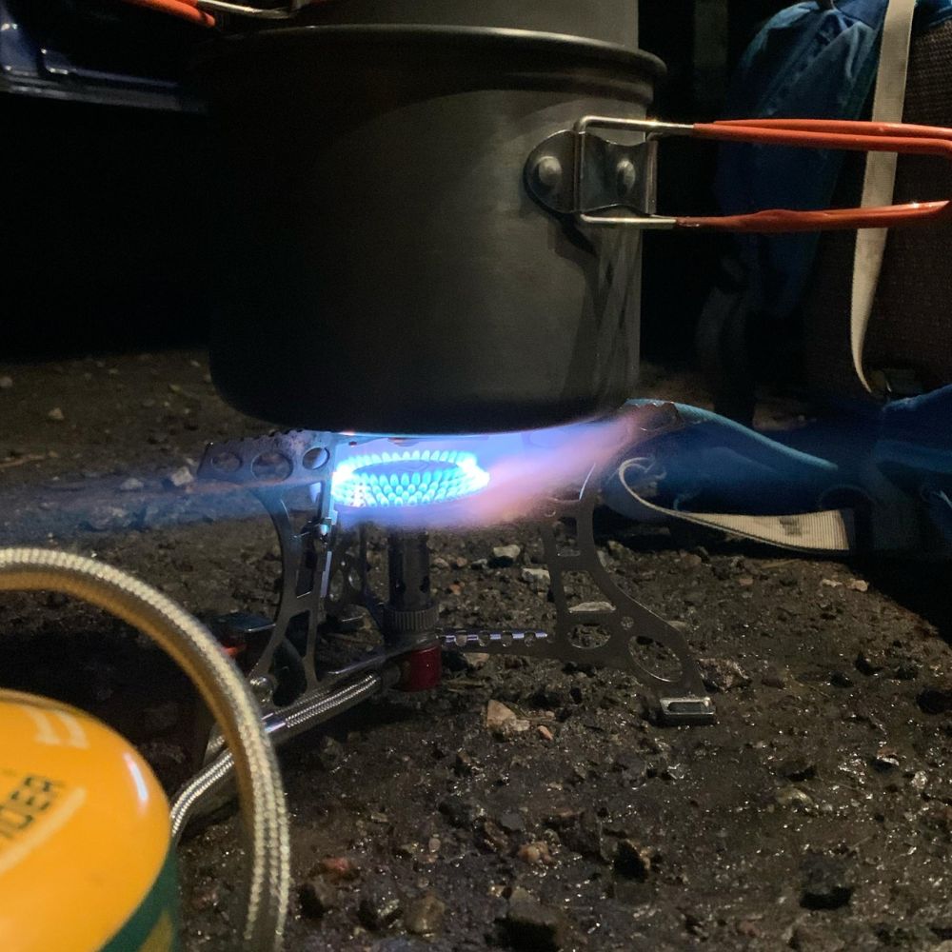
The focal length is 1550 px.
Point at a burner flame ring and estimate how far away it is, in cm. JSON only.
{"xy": [406, 478], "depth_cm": 52.3}
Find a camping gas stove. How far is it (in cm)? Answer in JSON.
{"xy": [405, 617], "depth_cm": 54.9}
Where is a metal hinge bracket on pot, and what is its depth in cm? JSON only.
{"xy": [600, 171], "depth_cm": 47.1}
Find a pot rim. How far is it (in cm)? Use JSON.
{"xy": [444, 38], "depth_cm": 44.4}
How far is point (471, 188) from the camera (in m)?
0.46
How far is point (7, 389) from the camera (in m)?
0.98
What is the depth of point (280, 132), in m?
0.46
